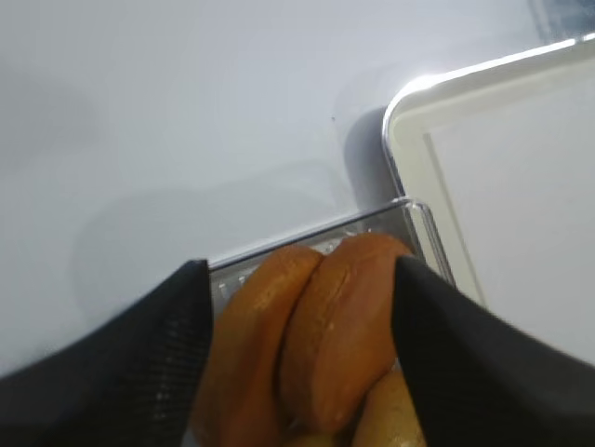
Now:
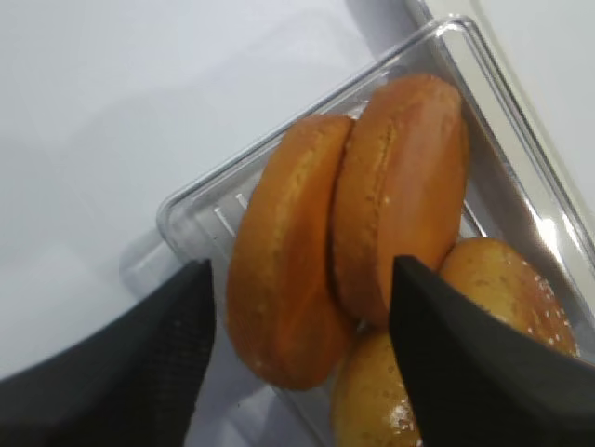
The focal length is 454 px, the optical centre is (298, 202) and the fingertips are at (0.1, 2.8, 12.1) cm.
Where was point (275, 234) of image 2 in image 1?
[242, 331]
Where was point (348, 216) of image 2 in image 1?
[299, 331]
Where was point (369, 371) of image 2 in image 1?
out of view
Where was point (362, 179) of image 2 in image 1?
[316, 305]
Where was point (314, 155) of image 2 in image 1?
[285, 279]
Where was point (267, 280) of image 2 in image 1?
[227, 366]
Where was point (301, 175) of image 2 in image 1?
[271, 292]
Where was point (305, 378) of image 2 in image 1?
out of view
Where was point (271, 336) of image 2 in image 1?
[219, 412]
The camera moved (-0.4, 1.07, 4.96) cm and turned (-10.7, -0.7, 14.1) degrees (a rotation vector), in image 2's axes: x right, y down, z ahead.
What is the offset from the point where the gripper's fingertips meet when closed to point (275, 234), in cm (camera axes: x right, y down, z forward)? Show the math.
Same point in image 1: (242, 331)
Lens distortion: small
Corrected for the turn = (242, 331) rotated by (10.7, 0.7, -14.1) degrees = (271, 252)
Shift in y = 252 - 234 = 18 px
Pixels from centre = 252 - 202 = 50 px
Depth = (focal length * move down - pixels from centre * move ahead) / shift = (454 * 1.07 - 50 * 4.96) / 18 = (485.78 - 248) / 18 = 237.78 / 18 = 13.2 cm
Right of the camera = (x - centre x) * depth / focal length = (275 - 298) * 13.2 / 454 = -0.7 cm
Down from the camera = (y - centre y) * depth / focal length = (234 - 202) * 13.2 / 454 = 0.9 cm
From the fingertips = (right, down, depth) - fingertips = (-0.7, 0.9, 13.2) - (0.1, 2.8, 12.1) = (-0.8, -1.9, 1.1) cm
Between the fingers? no
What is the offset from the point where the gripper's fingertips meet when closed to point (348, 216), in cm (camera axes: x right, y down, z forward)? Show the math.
Same point in image 1: (299, 331)
Lens distortion: small
Corrected for the turn = (299, 331) rotated by (10.7, 0.7, -14.1) degrees = (325, 239)
Shift in x = 325 - 348 = -23 px
Pixels from centre = 325 - 298 = 27 px
Depth = (focal length * move right - pixels from centre * move ahead) / shift = (454 * (-0.4) - 27 * 4.96) / (-23) = (-181.6 - 133.92) / (-23) = -315.52 / (-23) = 13.7 cm
Right of the camera = (x - centre x) * depth / focal length = (348 - 298) * 13.7 / 454 = 1.5 cm
Down from the camera = (y - centre y) * depth / focal length = (216 - 202) * 13.7 / 454 = 0.4 cm
From the fingertips = (right, down, depth) - fingertips = (1.5, 0.4, 13.7) - (0.1, 2.8, 12.1) = (1.4, -2.4, 1.6) cm
Between the fingers? no
